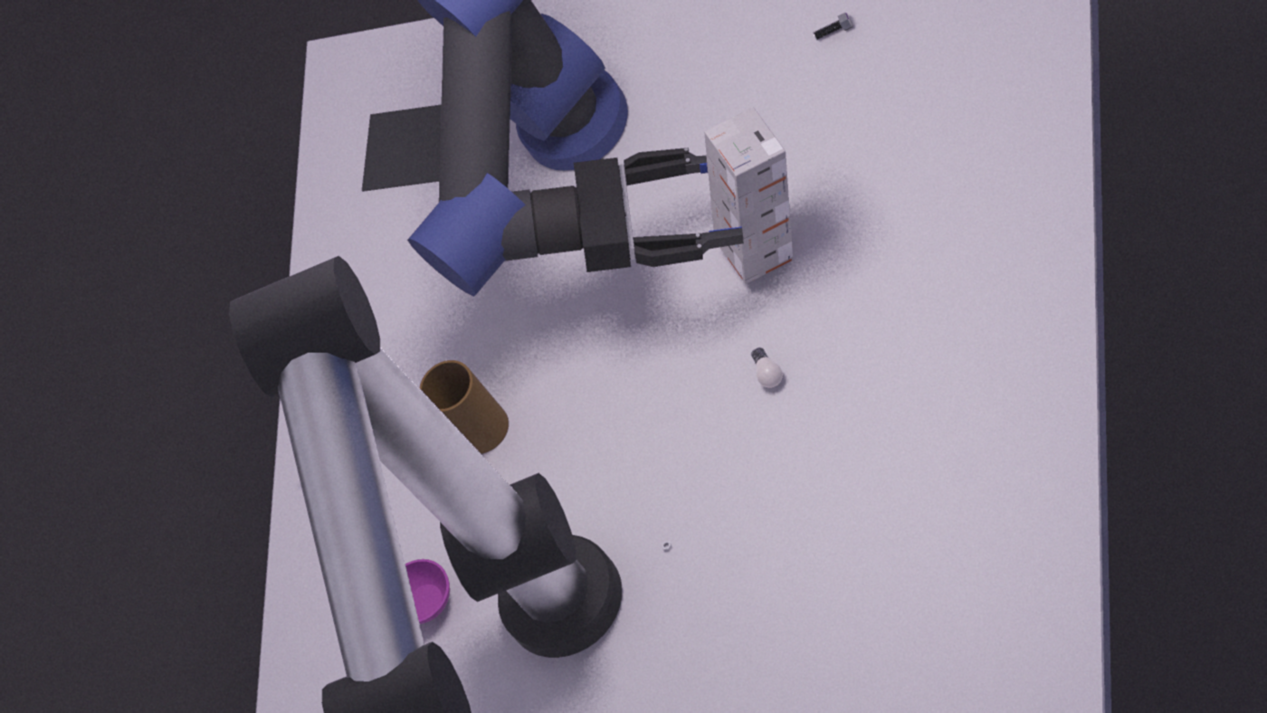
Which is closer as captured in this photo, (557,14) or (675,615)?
(675,615)

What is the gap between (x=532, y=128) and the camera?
5.51 meters

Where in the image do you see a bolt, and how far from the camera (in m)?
[834, 26], 5.529 m

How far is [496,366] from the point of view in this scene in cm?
549.3

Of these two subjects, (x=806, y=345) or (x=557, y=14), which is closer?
(x=806, y=345)

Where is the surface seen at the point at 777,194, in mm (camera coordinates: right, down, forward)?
(162, -182, 5286)

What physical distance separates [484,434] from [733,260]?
0.35 m

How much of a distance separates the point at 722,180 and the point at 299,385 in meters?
0.79

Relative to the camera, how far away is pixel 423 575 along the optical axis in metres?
5.38

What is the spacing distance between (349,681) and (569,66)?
3.624 feet

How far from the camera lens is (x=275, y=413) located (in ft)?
20.91

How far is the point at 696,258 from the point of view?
5.30 m

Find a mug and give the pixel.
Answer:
(466, 404)

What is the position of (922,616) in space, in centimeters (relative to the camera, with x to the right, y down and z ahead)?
(31.5, 28.3, 513.2)

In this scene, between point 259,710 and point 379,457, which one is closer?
point 379,457

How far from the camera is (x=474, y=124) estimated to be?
17.374 ft

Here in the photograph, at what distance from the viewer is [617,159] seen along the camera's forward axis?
533.7 cm

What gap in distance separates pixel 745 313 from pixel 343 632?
0.94 meters

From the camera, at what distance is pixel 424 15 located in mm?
6601
